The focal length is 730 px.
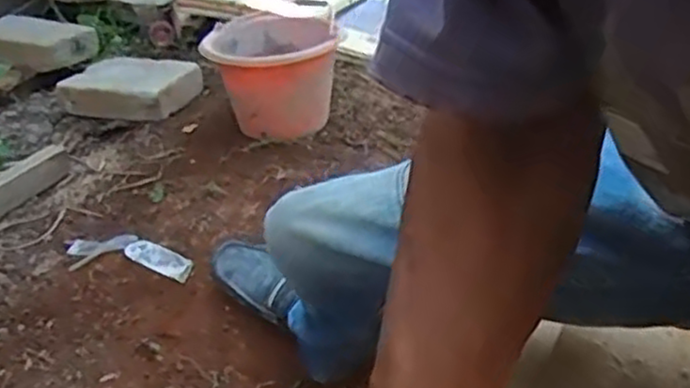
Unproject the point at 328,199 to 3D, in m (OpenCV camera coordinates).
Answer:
(-0.013, 0.005, 0.586)

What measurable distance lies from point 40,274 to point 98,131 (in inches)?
21.32

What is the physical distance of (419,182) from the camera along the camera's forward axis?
0.326 m

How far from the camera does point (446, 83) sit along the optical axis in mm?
263

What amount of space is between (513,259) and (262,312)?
2.510 ft

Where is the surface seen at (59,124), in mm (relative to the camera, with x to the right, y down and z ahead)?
(-629, -153, 1618)

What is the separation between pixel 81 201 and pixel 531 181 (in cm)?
114.7

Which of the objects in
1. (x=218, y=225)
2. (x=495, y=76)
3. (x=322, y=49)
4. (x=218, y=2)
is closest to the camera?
(x=495, y=76)

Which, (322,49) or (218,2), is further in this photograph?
(218,2)

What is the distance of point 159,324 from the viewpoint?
102.4cm

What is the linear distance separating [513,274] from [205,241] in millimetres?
875

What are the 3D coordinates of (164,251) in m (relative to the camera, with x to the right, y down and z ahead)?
(-0.271, 0.086, 1.104)

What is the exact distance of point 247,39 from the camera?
1.608 m

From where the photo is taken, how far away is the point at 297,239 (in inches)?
22.61

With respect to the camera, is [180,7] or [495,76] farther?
[180,7]

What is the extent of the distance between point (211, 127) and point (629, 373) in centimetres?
115.2

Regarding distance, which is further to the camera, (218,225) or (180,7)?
(180,7)

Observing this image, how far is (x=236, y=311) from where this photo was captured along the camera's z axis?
41.02 inches

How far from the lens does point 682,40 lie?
18.5 cm

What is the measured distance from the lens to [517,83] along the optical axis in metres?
0.263

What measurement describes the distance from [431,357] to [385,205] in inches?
10.84

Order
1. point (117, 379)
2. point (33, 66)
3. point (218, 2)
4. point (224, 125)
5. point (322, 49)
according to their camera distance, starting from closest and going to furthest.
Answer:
point (117, 379)
point (322, 49)
point (224, 125)
point (33, 66)
point (218, 2)

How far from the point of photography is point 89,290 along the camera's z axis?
3.504 feet
